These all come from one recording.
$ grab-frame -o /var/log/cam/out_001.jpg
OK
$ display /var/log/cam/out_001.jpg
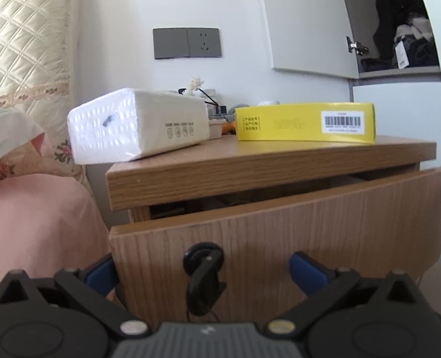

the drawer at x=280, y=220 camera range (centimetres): 13.7
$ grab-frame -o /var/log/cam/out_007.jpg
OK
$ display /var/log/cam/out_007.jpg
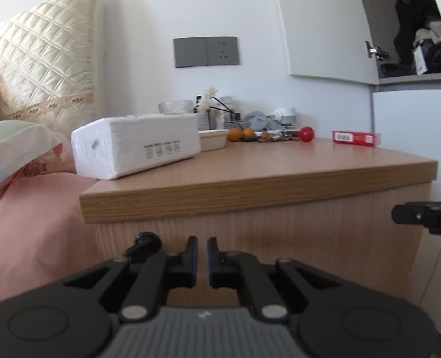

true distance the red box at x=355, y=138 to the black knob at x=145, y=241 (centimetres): 36.9
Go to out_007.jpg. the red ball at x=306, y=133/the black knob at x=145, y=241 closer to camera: black knob
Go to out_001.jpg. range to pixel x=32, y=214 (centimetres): 20.0
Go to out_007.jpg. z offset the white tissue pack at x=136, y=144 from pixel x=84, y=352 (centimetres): 18.4
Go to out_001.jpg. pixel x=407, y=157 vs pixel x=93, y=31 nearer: pixel x=407, y=157
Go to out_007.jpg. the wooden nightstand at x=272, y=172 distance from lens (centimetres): 19.0
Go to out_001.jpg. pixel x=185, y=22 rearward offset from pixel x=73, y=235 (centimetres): 30.3
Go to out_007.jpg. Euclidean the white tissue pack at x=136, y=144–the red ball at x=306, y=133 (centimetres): 32.7
